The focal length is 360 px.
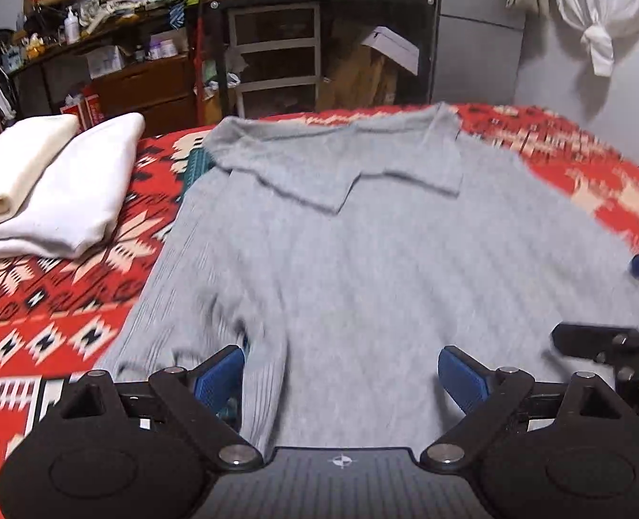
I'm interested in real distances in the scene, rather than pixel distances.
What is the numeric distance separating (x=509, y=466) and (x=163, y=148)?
18.09 inches

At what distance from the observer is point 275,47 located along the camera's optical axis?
1554 millimetres

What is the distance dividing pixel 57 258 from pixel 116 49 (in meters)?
1.613

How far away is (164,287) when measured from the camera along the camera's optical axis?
214 mm

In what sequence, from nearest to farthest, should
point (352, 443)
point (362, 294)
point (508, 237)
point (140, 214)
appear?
point (352, 443) < point (362, 294) < point (508, 237) < point (140, 214)

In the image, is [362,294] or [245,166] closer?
[362,294]

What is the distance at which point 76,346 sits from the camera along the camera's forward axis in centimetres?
18.3

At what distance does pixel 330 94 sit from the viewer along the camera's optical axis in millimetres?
1635

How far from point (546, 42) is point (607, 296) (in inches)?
69.01

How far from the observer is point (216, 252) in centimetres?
23.9

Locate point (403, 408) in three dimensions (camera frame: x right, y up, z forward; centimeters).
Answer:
(3.9, -7.1, 15.2)

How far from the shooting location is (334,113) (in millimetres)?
464

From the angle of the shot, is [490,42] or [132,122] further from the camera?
[490,42]

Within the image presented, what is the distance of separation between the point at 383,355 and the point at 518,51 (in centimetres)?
188.9

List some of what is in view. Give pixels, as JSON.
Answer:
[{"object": "bed", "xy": [34, 318]}]

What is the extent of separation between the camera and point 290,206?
279mm

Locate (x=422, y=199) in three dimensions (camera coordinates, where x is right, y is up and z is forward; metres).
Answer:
(0.086, 0.051, 0.282)

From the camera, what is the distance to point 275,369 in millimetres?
166
